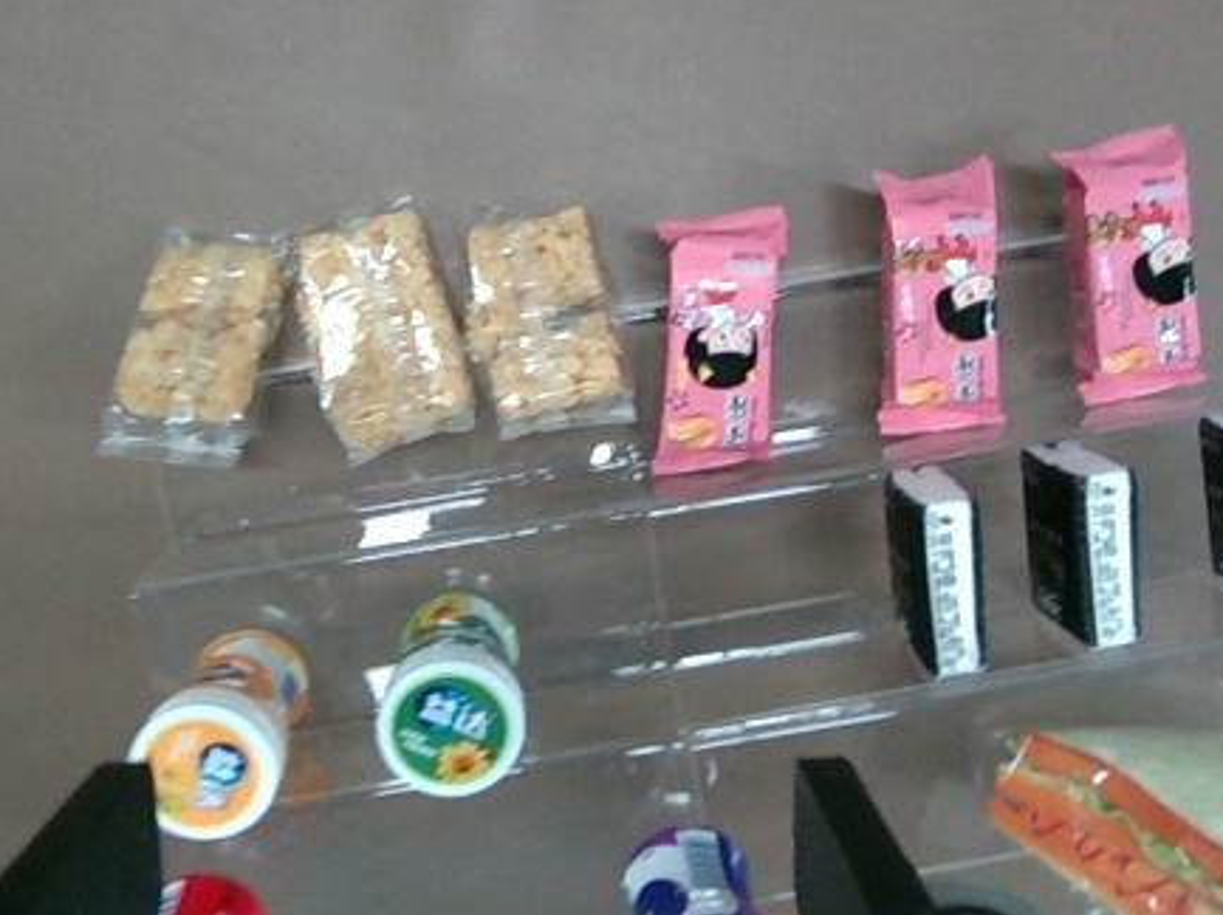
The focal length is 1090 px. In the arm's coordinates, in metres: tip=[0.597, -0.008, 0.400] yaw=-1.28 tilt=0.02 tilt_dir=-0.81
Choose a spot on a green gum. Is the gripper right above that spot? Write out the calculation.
Green gum: at (450, 721)
Going straight down, the gripper lands at: (523, 421)
Gap right in the picture ≈ -0.028 m
Gap up in the picture ≈ -0.098 m
Picture right, in the arm's axes = (cos(yaw), sin(yaw)) = (cos(-1.28), sin(-1.28)) = (0.287, -0.958)
Picture up, in the arm's axes = (-sin(yaw), cos(yaw)) = (0.958, 0.287)
Move = gap right × picture right + gap up × picture up = -0.028 × (0.287, -0.958) + (-0.098) × (0.958, 0.287) = (-0.102, -0.001) m
Target = tip + move = (0.597, -0.008) + (-0.102, -0.001) = (0.495, -0.009) m
Length of the move = √((-0.102)² + (-0.001)²) = 0.102 m
Lined up (within 0.02 m)? 0.102 ≥ 0.02, so no
